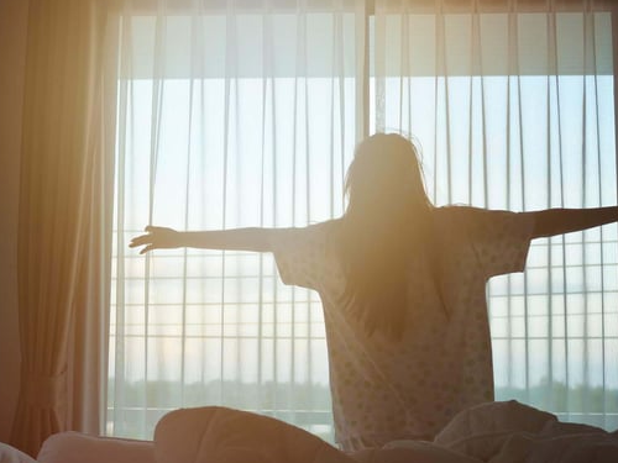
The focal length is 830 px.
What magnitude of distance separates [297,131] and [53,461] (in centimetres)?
185

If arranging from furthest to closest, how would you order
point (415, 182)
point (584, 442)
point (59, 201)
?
point (59, 201), point (415, 182), point (584, 442)

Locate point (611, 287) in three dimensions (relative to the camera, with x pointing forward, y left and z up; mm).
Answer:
(3362, -1200, -222)

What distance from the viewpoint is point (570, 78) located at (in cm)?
345

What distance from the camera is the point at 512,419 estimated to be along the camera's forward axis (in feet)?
4.29

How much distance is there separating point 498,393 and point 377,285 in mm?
1388

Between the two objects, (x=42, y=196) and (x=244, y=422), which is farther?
(x=42, y=196)

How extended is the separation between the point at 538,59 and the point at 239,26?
4.06ft

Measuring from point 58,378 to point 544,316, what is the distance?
1928 millimetres

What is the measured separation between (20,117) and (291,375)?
1581 mm

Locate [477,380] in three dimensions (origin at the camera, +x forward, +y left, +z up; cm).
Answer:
(220, -44, -39)

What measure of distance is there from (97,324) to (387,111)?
147cm

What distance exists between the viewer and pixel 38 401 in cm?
320

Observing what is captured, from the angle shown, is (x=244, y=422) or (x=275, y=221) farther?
(x=275, y=221)

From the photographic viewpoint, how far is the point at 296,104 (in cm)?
340

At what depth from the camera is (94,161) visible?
11.1 ft

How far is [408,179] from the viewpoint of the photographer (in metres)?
2.20

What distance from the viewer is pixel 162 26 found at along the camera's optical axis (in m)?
3.44

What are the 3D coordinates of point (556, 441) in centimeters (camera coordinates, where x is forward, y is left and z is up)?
(117, -34, -29)

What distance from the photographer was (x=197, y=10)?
3.45 m

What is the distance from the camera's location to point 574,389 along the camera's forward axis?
10.8 feet

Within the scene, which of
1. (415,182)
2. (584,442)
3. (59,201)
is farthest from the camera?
(59,201)

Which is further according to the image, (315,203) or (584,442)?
(315,203)
